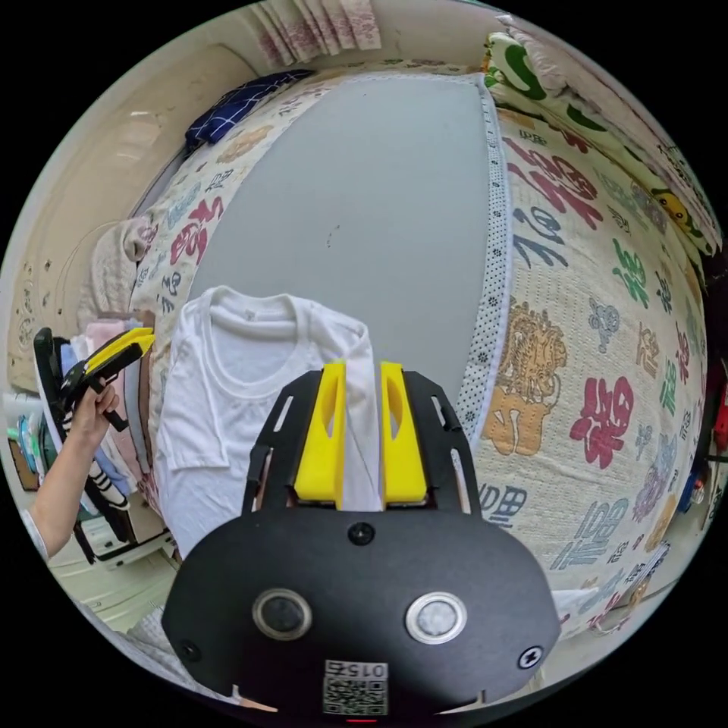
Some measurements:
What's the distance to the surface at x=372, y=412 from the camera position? The estimated depth of the surface at x=372, y=412 from the camera is 241 millimetres.
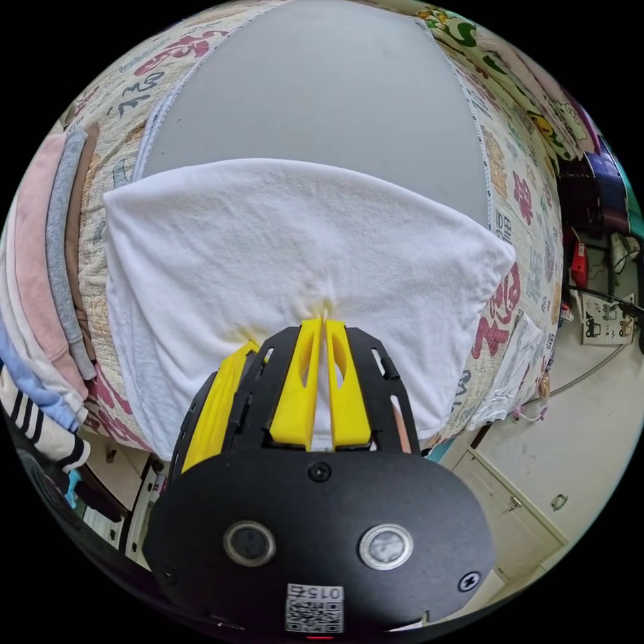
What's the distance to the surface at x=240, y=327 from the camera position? The estimated depth of the surface at x=240, y=327 from the camera is 150 millimetres.
